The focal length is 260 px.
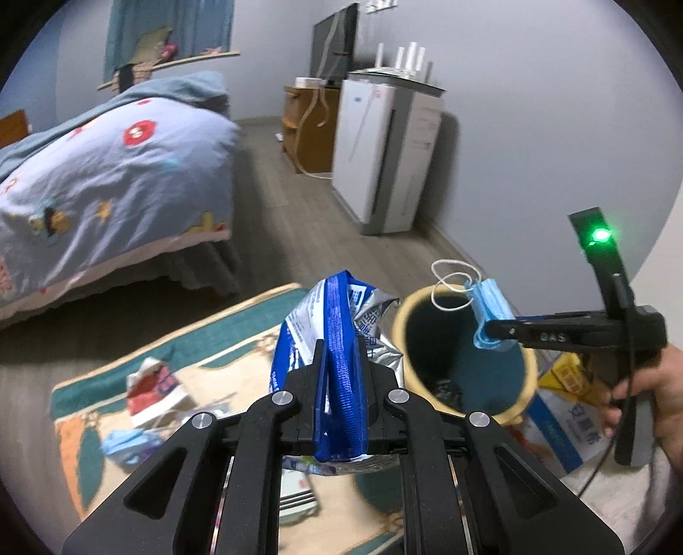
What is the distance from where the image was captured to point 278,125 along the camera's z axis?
234.9cm

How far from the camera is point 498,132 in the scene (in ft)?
1.946

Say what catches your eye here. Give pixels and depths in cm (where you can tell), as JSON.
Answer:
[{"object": "red-and-white packet", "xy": [150, 389], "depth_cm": 25.1}, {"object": "white floor appliance", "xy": [384, 150], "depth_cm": 76.3}, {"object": "blue embroidered quilt", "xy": [107, 171]}, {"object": "wooden cabinet", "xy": [307, 124], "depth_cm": 116.8}, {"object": "crumpled blue-and-silver foil snack bag", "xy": [337, 325], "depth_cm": 13.6}]

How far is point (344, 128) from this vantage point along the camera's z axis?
0.925 m

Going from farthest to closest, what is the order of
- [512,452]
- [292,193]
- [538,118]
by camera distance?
1. [292,193]
2. [538,118]
3. [512,452]

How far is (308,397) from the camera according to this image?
82 mm

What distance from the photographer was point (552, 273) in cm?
54.5

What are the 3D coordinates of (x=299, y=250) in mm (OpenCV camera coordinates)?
(-147, -107, 882)

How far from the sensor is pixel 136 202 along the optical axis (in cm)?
34.8

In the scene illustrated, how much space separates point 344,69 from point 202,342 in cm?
133.4

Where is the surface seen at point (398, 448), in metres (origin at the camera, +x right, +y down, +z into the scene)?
(0.016, 0.049, 0.065)

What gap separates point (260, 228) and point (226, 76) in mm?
2346

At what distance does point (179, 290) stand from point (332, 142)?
3.480 feet

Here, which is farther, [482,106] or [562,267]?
[482,106]

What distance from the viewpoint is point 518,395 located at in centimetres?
30.8

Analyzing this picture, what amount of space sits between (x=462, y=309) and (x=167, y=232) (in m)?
0.556

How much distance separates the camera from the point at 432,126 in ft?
2.431

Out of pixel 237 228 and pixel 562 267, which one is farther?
pixel 237 228
